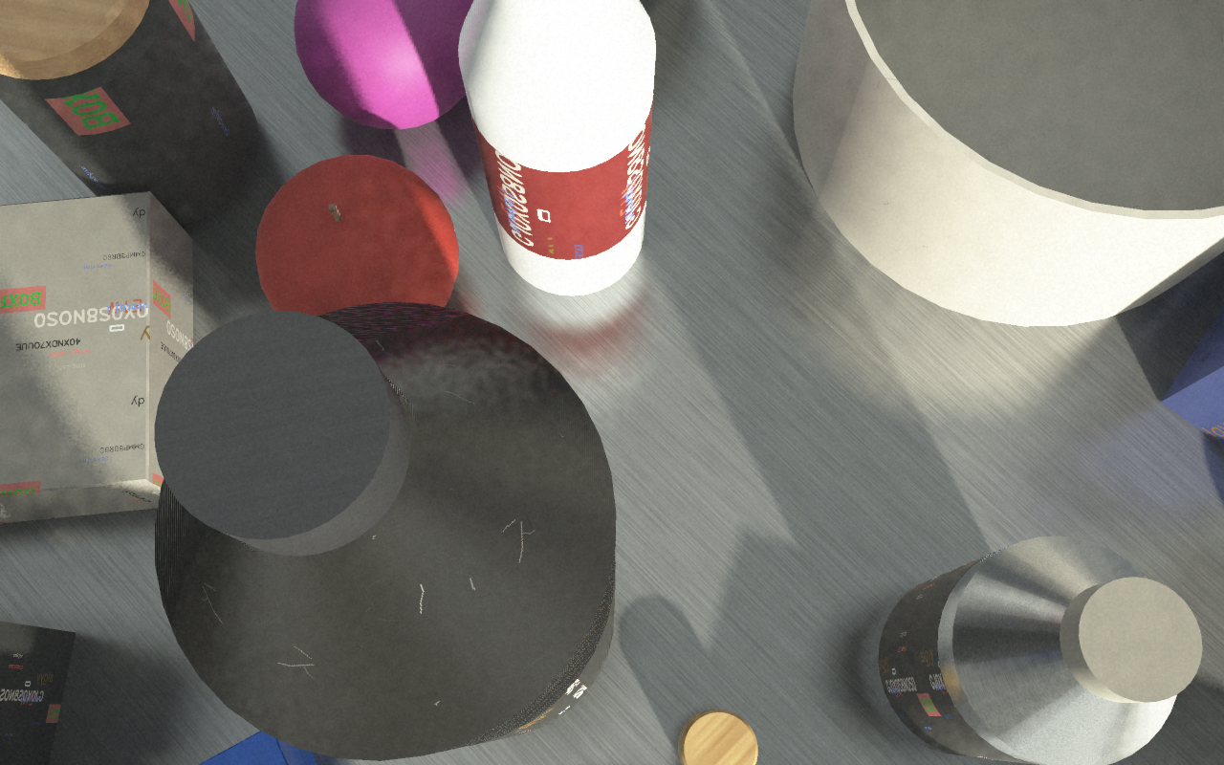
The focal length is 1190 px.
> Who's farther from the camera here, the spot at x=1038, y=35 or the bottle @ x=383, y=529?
The spot at x=1038, y=35 is the more distant one.
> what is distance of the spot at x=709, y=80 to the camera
It's roughly 51.2 cm from the lens.
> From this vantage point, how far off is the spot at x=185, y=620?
Close to 21.1 cm.
